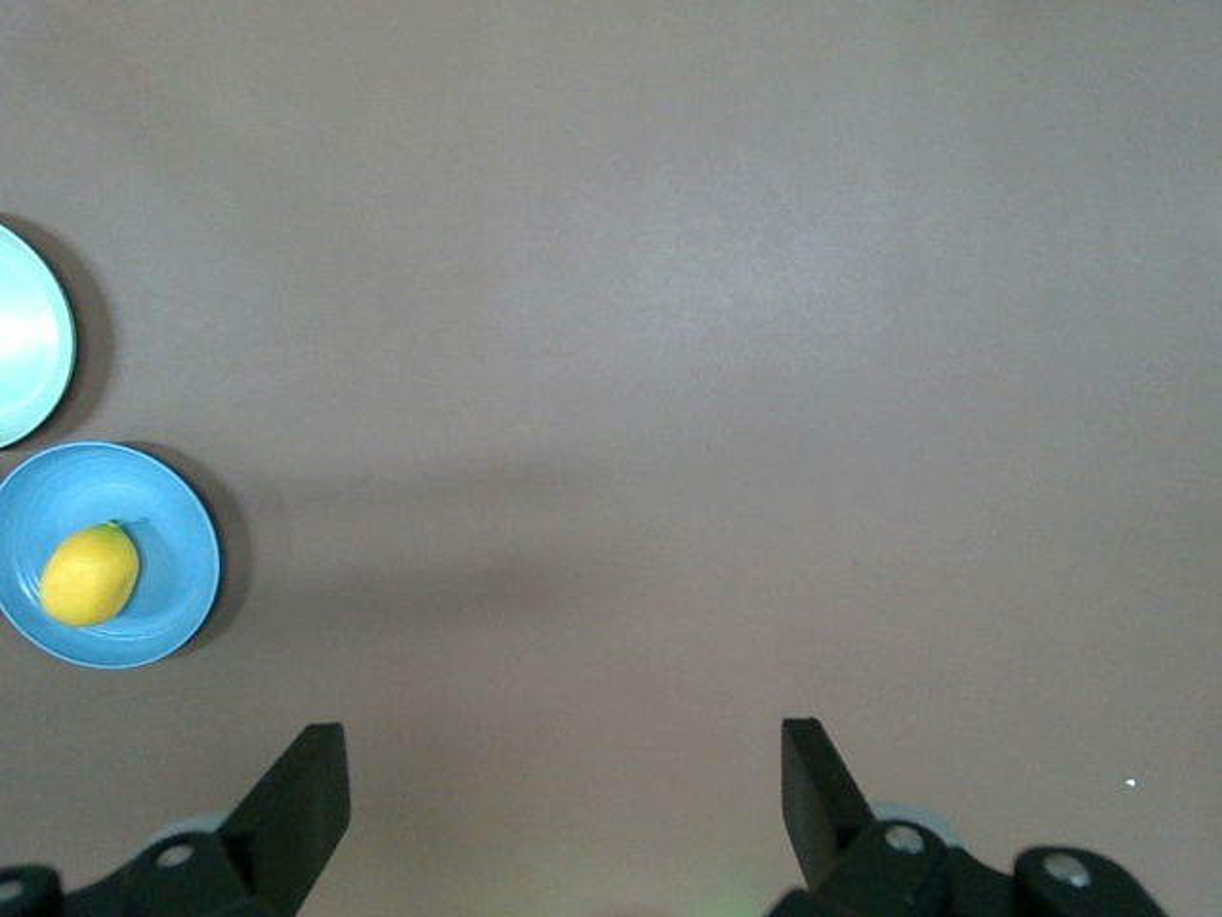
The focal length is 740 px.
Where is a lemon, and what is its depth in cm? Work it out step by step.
Pixel: (90, 572)
Opposite edges: (64, 540), (114, 614)
Span in the image = √((114 − 64)² + (614 − 540)²) = 89 px
Actual span ≈ 7.1 cm
Distance = focal length × actual span ÷ span in the image = 740 × 7.1 ÷ 89 = 59.0 cm
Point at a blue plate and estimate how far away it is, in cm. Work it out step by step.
Pixel: (79, 486)
Opposite edges: (109, 444), (109, 667)
Span in the image = 667 − 444 = 223 px
Actual span ≈ 19.4 cm
Distance = focal length × actual span ÷ span in the image = 740 × 19.4 ÷ 223 = 64.4 cm
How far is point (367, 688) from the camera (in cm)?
66.0
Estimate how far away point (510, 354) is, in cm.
62.2
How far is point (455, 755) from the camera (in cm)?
67.0
